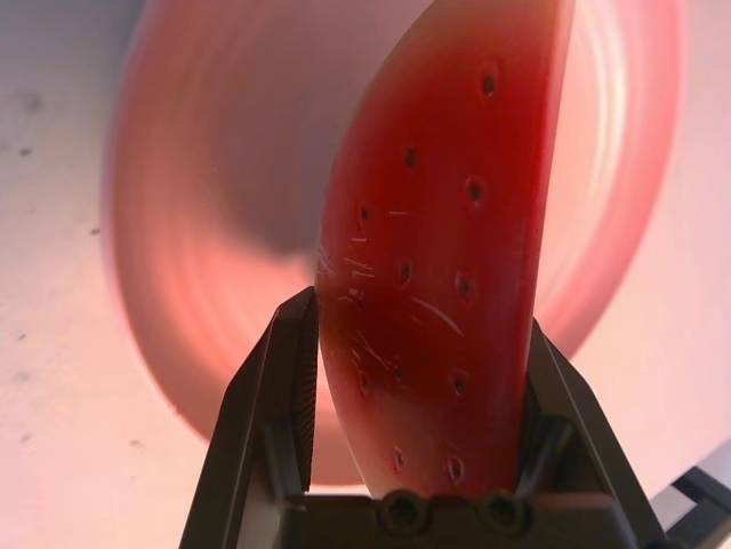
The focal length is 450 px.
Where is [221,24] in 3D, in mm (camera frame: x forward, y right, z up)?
(106, -33, 59)

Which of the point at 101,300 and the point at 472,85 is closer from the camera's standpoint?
the point at 472,85

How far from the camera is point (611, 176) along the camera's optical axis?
17.4 cm

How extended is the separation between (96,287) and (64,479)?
0.213ft

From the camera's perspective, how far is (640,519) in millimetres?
63

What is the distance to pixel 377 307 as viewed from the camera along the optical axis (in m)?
0.097

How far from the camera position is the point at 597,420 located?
0.078m

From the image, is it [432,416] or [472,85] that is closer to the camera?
[472,85]

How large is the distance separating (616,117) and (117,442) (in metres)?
0.203

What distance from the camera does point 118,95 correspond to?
0.102 metres

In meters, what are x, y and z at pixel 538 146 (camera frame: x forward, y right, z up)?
(0.063, 0.025, 0.018)

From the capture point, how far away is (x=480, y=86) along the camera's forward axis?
0.068 metres

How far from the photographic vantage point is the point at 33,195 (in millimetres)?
103

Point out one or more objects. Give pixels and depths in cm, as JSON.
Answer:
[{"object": "red watermelon wedge", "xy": [444, 241], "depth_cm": 7.8}]

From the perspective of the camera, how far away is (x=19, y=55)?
0.302ft

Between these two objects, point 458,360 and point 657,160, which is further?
point 657,160

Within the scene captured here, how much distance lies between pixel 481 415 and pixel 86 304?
0.103m

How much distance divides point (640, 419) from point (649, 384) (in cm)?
3.1
